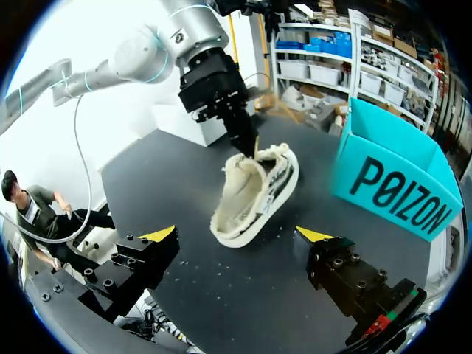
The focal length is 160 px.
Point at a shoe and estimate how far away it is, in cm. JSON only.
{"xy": [271, 187], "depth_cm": 26.0}
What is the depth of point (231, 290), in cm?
20.4
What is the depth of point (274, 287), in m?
0.199
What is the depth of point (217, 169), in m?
0.418
